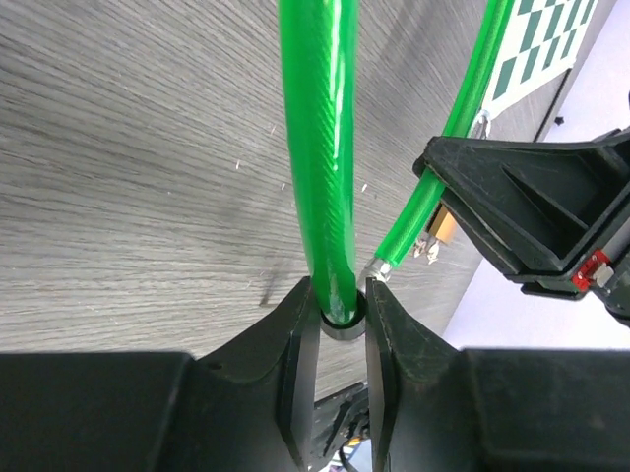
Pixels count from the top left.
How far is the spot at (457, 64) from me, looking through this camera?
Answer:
around 30.1 centimeters
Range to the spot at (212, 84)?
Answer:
around 15.5 centimeters
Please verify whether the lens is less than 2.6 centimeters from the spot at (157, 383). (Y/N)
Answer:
N
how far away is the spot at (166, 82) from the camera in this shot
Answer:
around 14.2 centimeters
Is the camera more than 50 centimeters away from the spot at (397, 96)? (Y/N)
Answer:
N
